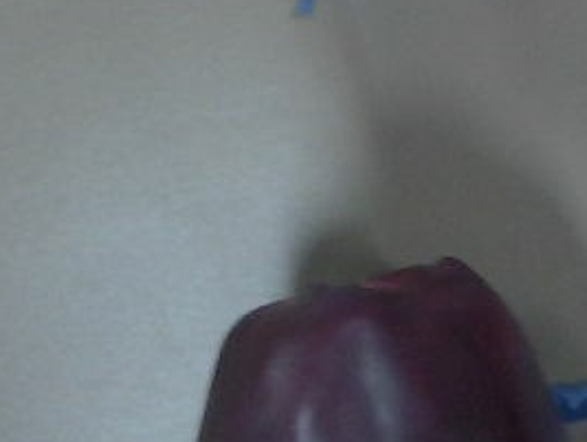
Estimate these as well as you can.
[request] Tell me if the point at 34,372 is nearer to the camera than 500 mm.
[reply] yes
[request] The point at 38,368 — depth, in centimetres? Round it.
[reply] roughly 25 cm
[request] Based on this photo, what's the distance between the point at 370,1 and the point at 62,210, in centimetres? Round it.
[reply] roughly 9 cm
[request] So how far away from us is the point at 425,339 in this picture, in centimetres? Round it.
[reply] roughly 18 cm
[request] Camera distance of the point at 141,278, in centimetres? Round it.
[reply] roughly 24 cm
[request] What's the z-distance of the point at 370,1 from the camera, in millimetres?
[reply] roughly 220 mm
